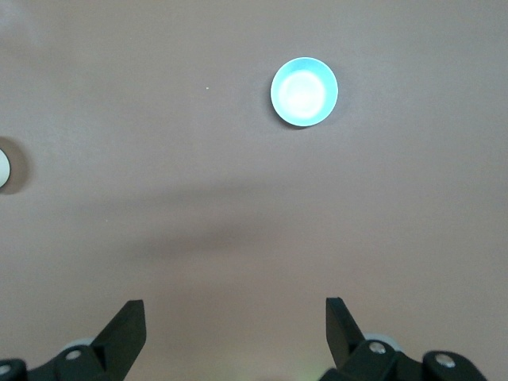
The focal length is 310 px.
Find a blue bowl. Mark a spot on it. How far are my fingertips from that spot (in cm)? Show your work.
Where the fingertips would meet: pixel (235, 303), depth ≈ 16.4 cm
Blue bowl: pixel (304, 93), depth ≈ 58.6 cm
Ahead = object depth - fingertip depth = 58.6 - 16.4 = 42.2 cm
Right of the fingertips ≈ 10.3 cm
Down from the fingertips ≈ -24.8 cm
Distance = sqrt(ahead^2 + right^2 + down^2) = sqrt(42.2^2 + 10.3^2 + (-24.8)^2) = 50.0 cm
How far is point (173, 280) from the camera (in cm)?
67.2
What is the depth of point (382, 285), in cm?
65.5
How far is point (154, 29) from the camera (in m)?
0.58
